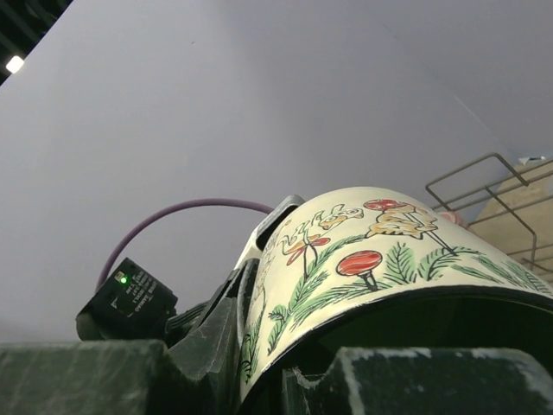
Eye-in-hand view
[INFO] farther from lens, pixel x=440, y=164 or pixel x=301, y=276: Pixel x=440, y=164
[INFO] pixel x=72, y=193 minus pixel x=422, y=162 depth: -5.1in
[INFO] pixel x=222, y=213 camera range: 29.8in
